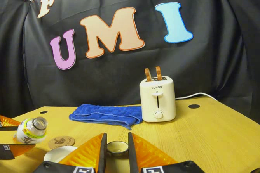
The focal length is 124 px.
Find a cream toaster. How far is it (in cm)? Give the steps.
Location: (157, 100)
Edges: (139, 96), (175, 93)
Apparent size = sqrt((175 - 139)**2 + (96 - 93)**2) = 36 px
Real size ~ 12.7 cm
Depth = focal length * real size / apparent size = 124 * 12.7 / 36 = 43.7 cm
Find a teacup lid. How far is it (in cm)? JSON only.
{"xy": [117, 150], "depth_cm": 11.5}
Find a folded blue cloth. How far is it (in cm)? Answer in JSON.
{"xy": [106, 113], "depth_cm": 51.7}
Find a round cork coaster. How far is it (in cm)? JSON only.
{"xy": [61, 141], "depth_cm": 33.9}
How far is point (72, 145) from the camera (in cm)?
31.9
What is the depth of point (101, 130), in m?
0.42
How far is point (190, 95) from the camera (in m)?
0.61
